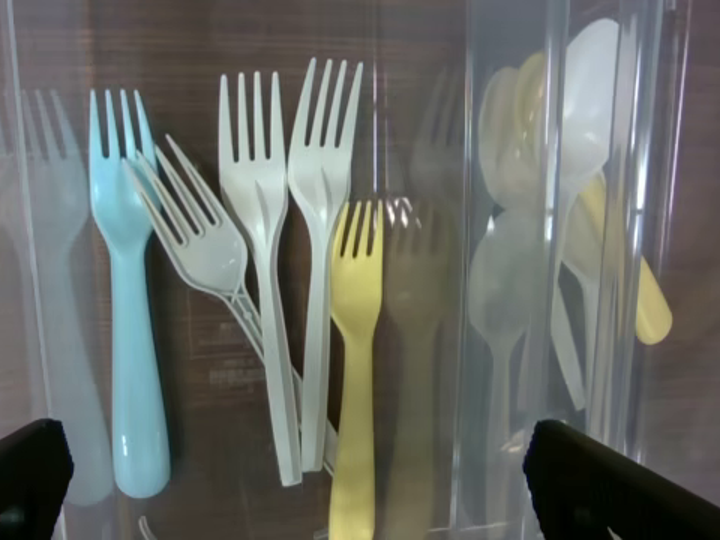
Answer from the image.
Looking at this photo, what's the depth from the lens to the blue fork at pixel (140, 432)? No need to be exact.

It's roughly 194mm from the lens.

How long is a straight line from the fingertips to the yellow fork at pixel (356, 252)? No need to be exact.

Roughly 122mm.

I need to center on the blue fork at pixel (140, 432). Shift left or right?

It's left for the blue fork at pixel (140, 432).

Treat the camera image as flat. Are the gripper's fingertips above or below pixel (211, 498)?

The gripper's fingertips appear above pixel (211, 498) in the camera image.

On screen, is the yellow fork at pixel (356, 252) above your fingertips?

Yes.

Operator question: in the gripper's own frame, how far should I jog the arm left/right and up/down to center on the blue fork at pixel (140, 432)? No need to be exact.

You'd move 64mm left and 71mm down.

